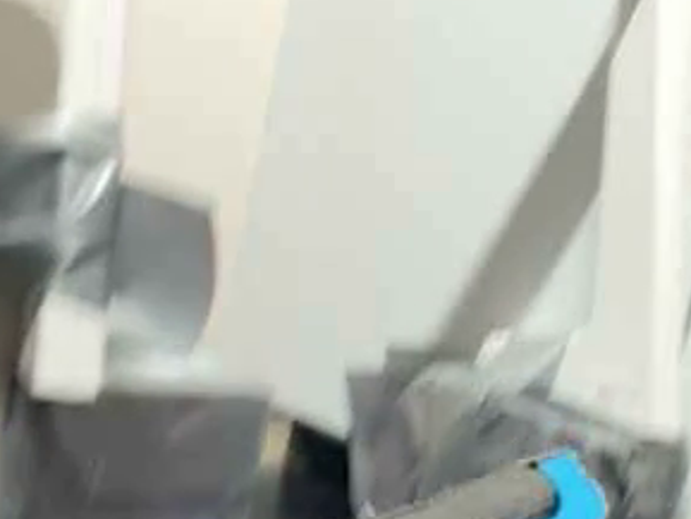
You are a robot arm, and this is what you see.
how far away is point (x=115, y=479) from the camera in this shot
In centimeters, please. ~37.0 centimeters
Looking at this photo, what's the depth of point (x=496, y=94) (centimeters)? ~61.6 centimeters
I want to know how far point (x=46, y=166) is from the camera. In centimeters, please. ~34.6 centimeters
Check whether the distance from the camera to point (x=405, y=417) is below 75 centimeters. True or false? True
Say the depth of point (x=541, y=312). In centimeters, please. ~58.1 centimeters
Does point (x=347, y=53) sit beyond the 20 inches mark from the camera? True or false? True
